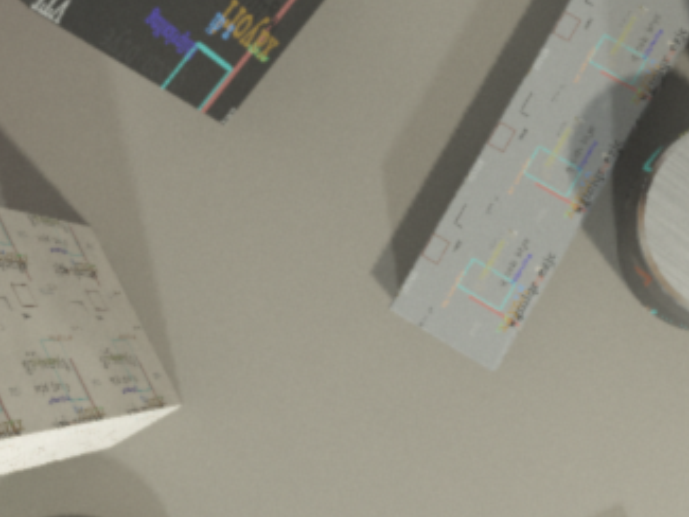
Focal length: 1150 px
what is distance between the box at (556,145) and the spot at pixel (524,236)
37mm
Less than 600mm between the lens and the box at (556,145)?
Yep
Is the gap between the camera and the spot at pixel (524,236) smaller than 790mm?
Yep
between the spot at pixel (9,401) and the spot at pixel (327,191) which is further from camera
The spot at pixel (327,191)
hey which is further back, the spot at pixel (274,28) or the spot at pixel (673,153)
The spot at pixel (274,28)
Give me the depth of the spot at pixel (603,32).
433mm
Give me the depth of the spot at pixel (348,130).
487mm
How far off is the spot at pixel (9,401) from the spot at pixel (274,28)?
190mm
